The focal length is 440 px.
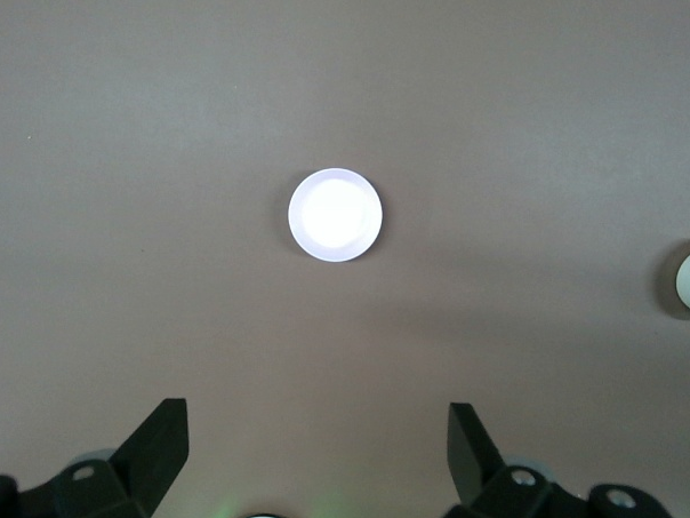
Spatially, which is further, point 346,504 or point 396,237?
point 346,504

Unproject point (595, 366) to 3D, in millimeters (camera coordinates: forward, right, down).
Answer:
(645, 369, 158)

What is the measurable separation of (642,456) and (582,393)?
143 millimetres

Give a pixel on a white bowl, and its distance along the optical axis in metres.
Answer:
[335, 214], 0.609 metres

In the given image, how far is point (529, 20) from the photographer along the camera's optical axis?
1.871 ft

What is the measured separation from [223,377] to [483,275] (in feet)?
1.32

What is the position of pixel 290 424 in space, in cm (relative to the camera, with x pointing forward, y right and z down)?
(65.7, -8.1, 24.7)

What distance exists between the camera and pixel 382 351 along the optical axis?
2.101 feet

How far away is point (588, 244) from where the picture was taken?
618mm

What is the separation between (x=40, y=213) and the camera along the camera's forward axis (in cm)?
60.4

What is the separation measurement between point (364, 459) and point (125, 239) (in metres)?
0.47

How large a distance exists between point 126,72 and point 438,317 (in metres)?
0.54

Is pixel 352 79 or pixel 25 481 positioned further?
pixel 25 481

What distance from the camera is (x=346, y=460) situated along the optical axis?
0.67m

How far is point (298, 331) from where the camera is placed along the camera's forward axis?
63.5 centimetres

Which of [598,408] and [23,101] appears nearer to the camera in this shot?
[23,101]

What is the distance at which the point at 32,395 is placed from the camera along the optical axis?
64.7cm

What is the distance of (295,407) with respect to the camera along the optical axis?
65.3 cm
